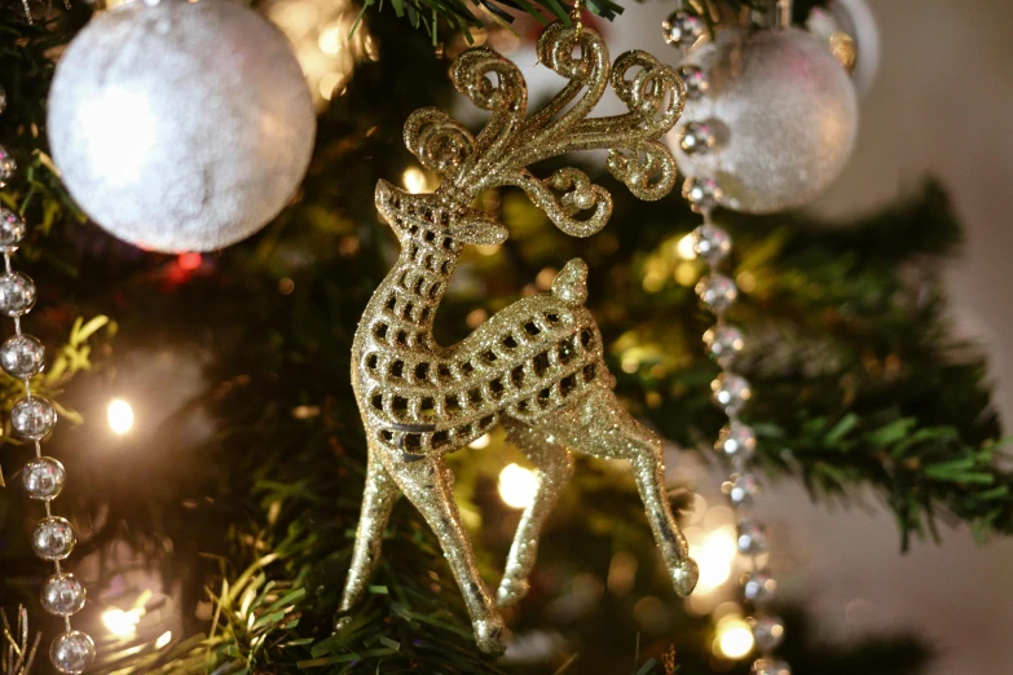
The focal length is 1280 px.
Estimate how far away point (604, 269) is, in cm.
45.1
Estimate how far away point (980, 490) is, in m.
0.370
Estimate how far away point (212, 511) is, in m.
0.347
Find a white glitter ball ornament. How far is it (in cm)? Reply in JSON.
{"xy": [769, 118], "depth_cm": 33.2}
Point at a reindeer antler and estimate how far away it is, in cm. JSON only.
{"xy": [555, 127], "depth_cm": 29.2}
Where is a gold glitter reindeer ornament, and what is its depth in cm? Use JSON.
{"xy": [518, 339], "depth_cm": 29.3}
